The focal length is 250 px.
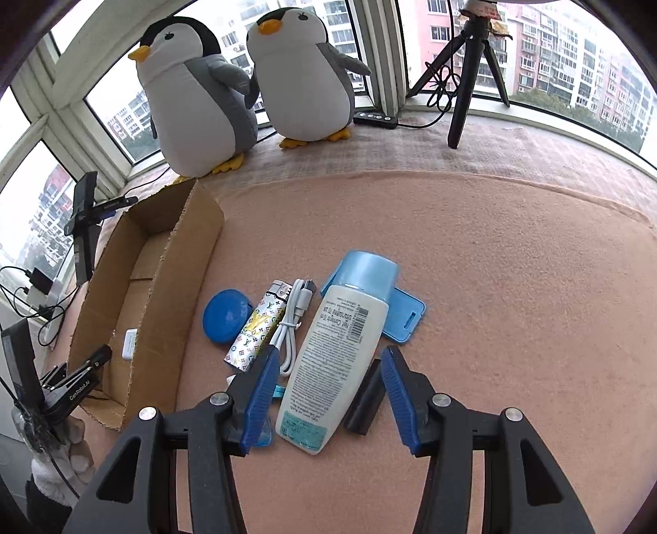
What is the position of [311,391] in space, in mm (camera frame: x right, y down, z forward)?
(-11, 64, 143)

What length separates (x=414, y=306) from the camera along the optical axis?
18.1cm

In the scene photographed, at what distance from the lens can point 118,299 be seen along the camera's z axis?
0.257m

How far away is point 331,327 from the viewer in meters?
0.159

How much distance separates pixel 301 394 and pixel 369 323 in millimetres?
61

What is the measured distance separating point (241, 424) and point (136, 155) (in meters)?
0.753

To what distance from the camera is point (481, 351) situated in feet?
0.516

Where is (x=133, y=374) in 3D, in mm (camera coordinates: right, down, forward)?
(-146, 66, 138)

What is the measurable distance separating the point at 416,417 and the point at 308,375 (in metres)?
0.088

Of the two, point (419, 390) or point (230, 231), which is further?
point (230, 231)

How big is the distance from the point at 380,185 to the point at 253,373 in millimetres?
230

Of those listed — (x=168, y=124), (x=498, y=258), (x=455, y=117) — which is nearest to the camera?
(x=498, y=258)

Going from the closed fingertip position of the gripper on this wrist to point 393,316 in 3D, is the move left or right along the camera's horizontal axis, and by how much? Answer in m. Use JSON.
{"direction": "right", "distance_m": 0.045}

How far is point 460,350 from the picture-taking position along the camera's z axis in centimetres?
16.2

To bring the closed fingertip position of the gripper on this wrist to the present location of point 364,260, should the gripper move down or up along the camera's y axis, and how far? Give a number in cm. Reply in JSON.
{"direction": "up", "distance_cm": 5.4}

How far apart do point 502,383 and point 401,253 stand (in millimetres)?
135

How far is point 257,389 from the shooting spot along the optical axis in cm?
8.2

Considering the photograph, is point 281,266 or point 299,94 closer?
point 281,266

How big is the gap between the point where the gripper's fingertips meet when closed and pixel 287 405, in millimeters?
54

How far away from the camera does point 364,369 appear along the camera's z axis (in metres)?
0.153

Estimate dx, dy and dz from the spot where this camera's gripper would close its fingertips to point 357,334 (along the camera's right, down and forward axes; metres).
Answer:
(0.016, -0.006, 0.025)

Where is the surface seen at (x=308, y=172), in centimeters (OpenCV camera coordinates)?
(-2.7, -14.0, 29.2)

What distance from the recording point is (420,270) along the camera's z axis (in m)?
0.198

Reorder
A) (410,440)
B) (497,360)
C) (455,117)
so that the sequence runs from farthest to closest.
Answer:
(455,117) > (497,360) > (410,440)

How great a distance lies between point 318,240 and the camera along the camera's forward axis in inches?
9.25

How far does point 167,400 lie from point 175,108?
37.1cm
